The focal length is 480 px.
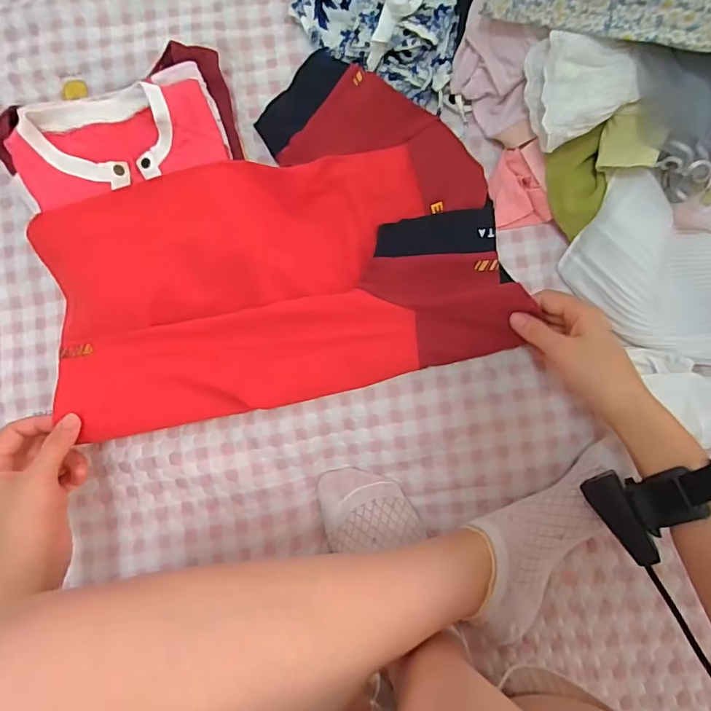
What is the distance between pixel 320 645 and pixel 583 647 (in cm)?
31.9

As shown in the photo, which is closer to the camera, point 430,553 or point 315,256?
point 430,553

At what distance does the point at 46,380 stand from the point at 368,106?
415mm

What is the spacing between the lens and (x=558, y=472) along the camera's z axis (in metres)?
0.47

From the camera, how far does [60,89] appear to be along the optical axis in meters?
0.50

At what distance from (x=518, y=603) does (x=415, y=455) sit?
0.15 metres

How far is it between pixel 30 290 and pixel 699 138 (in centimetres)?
62.0

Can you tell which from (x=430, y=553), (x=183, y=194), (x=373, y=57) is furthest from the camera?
(x=373, y=57)

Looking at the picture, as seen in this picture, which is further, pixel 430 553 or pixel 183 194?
pixel 183 194

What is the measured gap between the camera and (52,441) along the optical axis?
15.28 inches

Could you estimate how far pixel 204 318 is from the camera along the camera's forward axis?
0.44m

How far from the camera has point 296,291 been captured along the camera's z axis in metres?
0.46

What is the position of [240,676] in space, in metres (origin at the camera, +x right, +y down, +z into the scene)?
(-0.052, 0.145, 0.218)

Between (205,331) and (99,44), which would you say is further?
(99,44)

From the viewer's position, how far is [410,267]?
470mm

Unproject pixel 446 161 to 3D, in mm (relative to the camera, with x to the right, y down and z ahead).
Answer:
(88, -189, 470)

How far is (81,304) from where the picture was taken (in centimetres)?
44.8

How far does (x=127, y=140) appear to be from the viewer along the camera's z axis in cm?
45.5

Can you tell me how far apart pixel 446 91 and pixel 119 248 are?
1.161 feet

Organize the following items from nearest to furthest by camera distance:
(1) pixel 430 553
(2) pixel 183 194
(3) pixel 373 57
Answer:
(1) pixel 430 553 → (2) pixel 183 194 → (3) pixel 373 57

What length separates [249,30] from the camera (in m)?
0.50

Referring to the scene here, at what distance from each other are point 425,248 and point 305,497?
27.5cm

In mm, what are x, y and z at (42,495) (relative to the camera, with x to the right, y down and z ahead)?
(-235, 105, 363)
